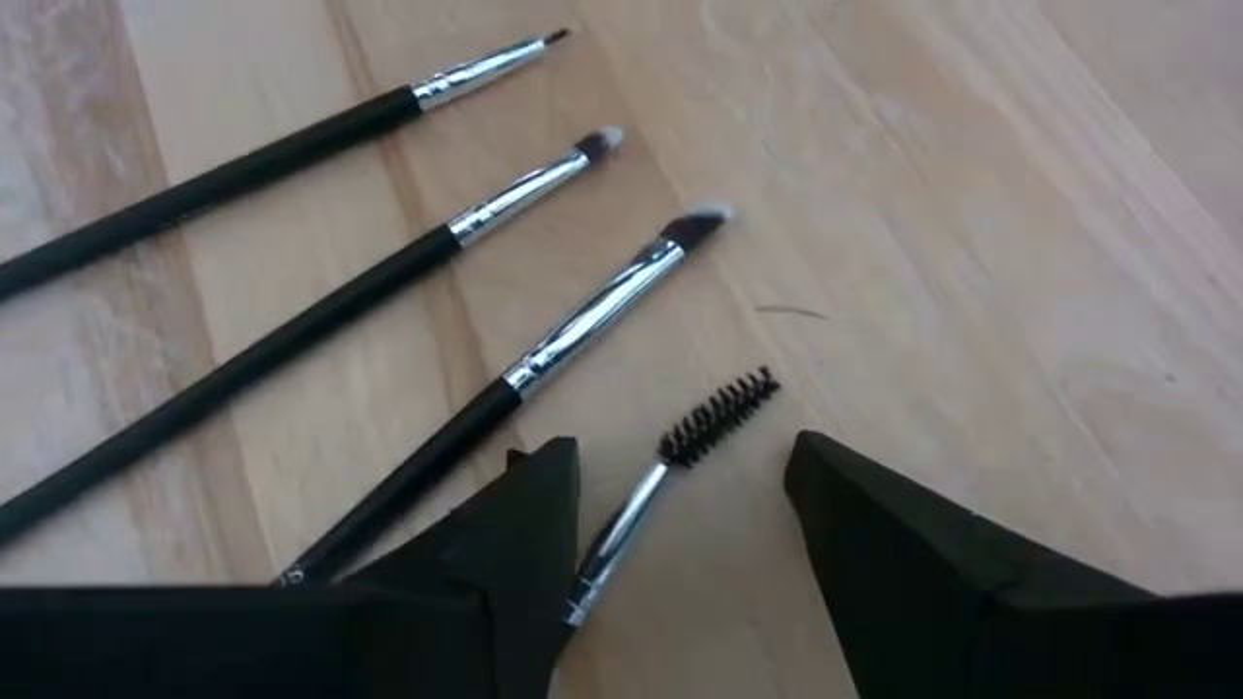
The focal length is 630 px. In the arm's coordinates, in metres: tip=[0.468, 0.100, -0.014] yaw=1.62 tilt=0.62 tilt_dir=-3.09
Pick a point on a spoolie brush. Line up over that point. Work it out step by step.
Spoolie brush: pixel (671, 463)
Spot straight below the gripper: (685, 457)
Offset right in the image ≈ -0.004 m
Offset up in the image ≈ -0.002 m
Image right, in the arm's axes = (cos(yaw), sin(yaw)) = (cos(1.62), sin(1.62)) = (-0.049, 0.999)
Image up, in the arm's axes = (-sin(yaw), cos(yaw)) = (-0.999, -0.049)
Move = offset right × image right + offset up × image up = -0.004 × (-0.049, 0.999) + (-0.002) × (-0.999, -0.049) = (0.002, -0.004) m
Target = tip + move = (0.468, 0.100) + (0.002, -0.004) = (0.470, 0.096) m
Distance to move = √(0.002² + (-0.004)²) = 0.004 m
Lined up to begin with (within 0.02 m)? 0.004 < 0.02, so yes
